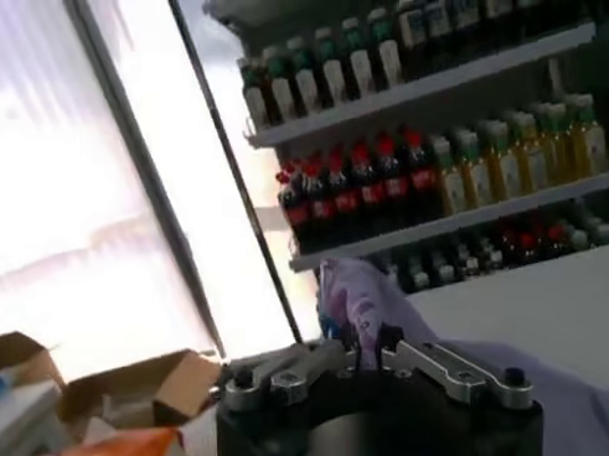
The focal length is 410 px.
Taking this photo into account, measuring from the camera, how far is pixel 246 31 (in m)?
1.300

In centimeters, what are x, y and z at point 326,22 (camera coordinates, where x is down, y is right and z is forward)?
(-65.6, 7.4, 131.3)

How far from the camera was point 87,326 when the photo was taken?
2.135 m

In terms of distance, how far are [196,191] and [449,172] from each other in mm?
1158

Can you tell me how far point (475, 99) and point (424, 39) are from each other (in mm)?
400

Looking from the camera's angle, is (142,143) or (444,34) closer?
(444,34)

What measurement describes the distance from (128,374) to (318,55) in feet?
5.845

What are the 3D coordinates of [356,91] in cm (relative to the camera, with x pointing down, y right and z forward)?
(-35.8, 13.8, 106.7)

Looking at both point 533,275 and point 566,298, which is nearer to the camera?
point 566,298

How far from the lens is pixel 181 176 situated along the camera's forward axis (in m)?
1.824

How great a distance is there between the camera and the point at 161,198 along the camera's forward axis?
185.0 centimetres

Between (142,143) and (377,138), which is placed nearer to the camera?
(377,138)

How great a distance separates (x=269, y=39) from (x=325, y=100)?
1.421 ft

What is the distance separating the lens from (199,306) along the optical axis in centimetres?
196.6

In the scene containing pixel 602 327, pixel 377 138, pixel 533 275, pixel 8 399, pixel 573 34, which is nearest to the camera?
pixel 602 327

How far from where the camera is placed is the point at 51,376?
2.060m

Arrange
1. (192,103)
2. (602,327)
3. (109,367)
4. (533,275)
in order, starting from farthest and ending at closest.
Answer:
1. (109,367)
2. (192,103)
3. (533,275)
4. (602,327)

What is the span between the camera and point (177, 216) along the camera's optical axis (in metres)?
1.878

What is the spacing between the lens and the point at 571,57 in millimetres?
1149

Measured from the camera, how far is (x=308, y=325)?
1.799m

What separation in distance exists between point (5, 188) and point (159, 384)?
1.148 meters

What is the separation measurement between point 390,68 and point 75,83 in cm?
141.5

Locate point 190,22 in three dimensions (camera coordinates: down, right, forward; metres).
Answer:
(-0.764, -0.422, 1.572)
